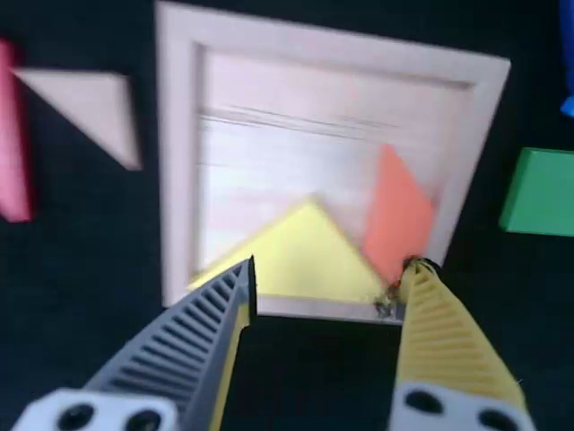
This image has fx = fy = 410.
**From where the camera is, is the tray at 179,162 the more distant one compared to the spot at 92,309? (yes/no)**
No

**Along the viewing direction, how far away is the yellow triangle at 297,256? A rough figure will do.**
Approx. 17 cm

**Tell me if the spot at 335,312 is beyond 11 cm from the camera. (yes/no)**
Yes

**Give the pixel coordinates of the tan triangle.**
89,102

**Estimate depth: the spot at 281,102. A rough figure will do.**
Approx. 15 cm

